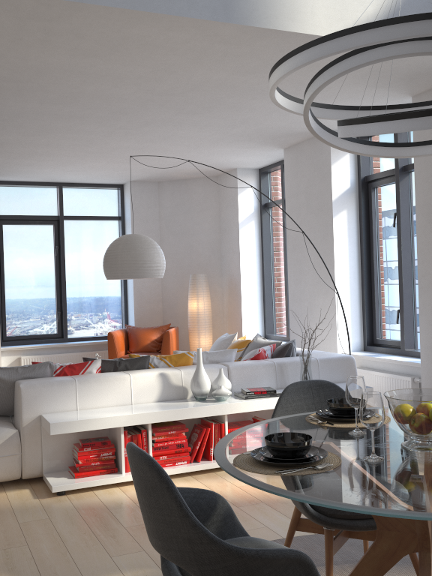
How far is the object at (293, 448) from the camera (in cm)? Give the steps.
Endpoints: (251, 451), (327, 451)
Real span: about 25.4 cm
Span in the image = 327 - 251 = 76 px
Focal length: about 670 px
Distance from the camera = focal length * real span / span in the image = 670 * 25.4 / 76 = 223.9 cm
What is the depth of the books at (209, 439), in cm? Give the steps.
Endpoints: (206, 419), (209, 461)
Real span: about 31.3 cm
Span in the image = sqrt((209 - 206)^2 + (461 - 419)^2) = 42 px
Distance from the camera = focal length * real span / span in the image = 670 * 31.3 / 42 = 499.3 cm
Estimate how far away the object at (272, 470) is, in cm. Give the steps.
Endpoints: (233, 463), (340, 463)
Real span: about 35.9 cm
Span in the image = 340 - 233 = 107 px
Distance from the camera = focal length * real span / span in the image = 670 * 35.9 / 107 = 224.8 cm
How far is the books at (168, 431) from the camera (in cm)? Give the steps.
Endpoints: (151, 432), (188, 428)
Real span: about 27.1 cm
Span in the image = sqrt((188 - 151)^2 + (432 - 428)^2) = 37 px
Distance from the camera = focal length * real span / span in the image = 670 * 27.1 / 37 = 490.7 cm
